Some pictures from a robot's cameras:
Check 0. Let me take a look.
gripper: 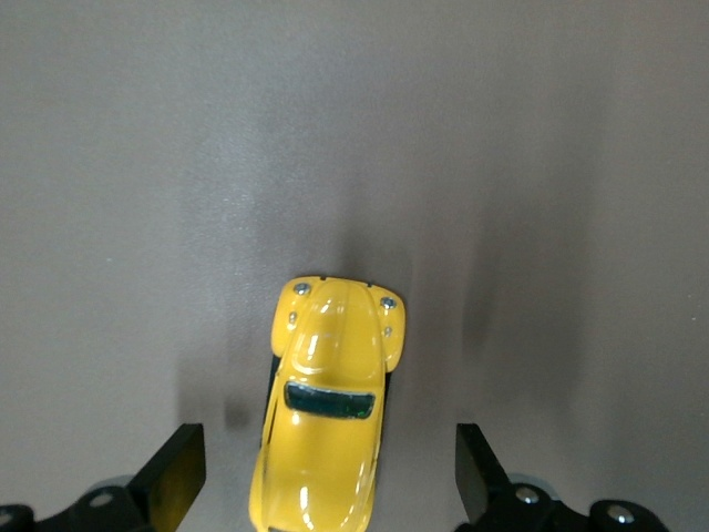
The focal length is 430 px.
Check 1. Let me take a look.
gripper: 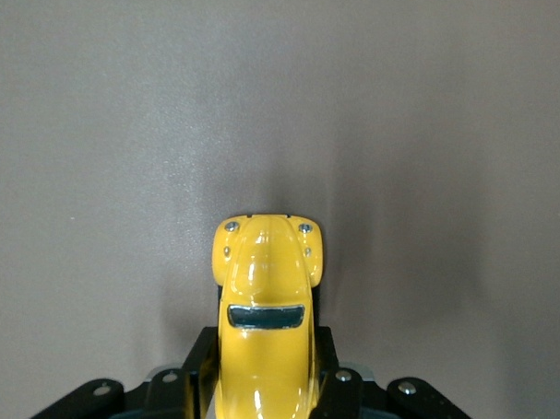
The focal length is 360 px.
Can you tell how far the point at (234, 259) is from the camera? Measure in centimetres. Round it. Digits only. 14
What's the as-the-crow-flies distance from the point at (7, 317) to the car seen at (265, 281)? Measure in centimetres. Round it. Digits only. 13
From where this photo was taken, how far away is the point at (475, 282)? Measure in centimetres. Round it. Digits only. 17
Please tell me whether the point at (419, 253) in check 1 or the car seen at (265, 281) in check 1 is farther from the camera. point at (419, 253) in check 1
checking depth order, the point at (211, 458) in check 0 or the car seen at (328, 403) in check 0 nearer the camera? car seen at (328, 403) in check 0
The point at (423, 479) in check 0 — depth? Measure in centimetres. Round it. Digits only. 17
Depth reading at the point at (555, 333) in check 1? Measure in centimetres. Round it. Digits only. 17
